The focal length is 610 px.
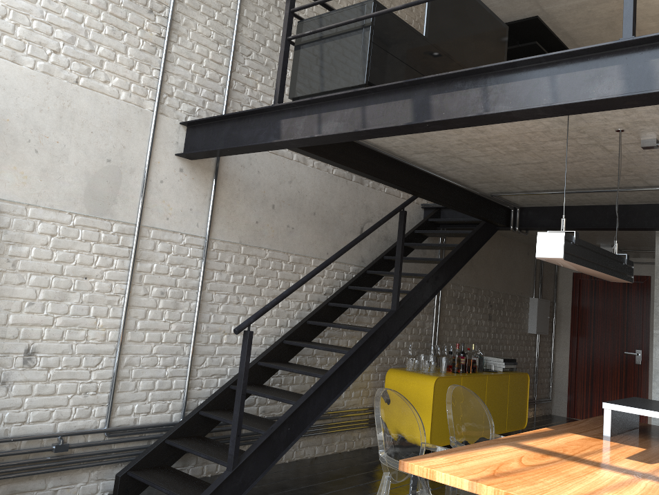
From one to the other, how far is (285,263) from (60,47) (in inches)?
93.9

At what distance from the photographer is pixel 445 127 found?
2.99 m

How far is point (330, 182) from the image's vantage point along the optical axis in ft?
18.3

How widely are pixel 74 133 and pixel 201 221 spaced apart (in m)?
1.10

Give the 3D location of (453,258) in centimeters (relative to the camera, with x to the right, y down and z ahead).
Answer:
(111, 10, 547)

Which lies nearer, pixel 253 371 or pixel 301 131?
pixel 301 131

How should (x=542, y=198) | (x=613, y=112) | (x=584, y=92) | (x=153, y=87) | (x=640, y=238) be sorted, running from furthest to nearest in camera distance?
1. (x=640, y=238)
2. (x=542, y=198)
3. (x=153, y=87)
4. (x=613, y=112)
5. (x=584, y=92)

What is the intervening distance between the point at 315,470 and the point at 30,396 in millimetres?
2366

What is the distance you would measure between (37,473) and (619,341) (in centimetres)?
816

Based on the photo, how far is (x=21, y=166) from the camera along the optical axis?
3527mm

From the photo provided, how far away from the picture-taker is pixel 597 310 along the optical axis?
9411 mm

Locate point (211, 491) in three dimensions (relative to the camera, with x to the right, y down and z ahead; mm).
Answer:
(-649, 1336, 3461)

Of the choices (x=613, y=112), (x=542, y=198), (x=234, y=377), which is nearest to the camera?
(x=613, y=112)

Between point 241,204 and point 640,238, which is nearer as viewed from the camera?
point 241,204

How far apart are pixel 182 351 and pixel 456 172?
250 cm

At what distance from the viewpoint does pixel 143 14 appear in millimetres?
4079

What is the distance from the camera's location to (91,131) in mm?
3833

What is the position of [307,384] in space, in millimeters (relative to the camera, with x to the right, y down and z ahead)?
(-194, 1186, 5403)

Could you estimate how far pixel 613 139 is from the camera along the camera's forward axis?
361 centimetres

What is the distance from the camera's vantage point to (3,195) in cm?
346

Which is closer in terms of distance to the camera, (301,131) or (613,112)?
(613,112)

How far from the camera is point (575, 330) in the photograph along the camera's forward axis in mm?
9540

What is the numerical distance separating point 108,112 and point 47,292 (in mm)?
1185
